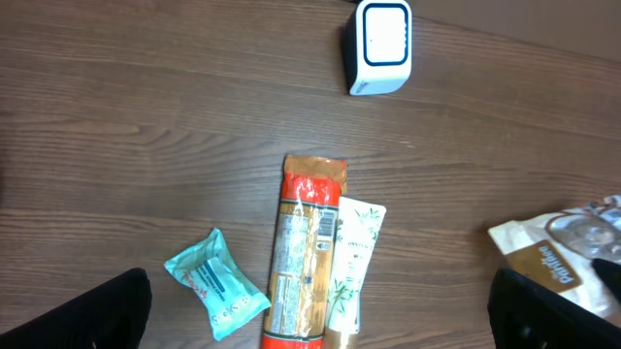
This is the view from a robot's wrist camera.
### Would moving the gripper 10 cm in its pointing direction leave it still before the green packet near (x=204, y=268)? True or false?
true

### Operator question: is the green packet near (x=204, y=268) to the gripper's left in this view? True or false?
true

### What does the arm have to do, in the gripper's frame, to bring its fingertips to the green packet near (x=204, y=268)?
13.9 cm left; 21.2 cm down; 23.9 cm forward

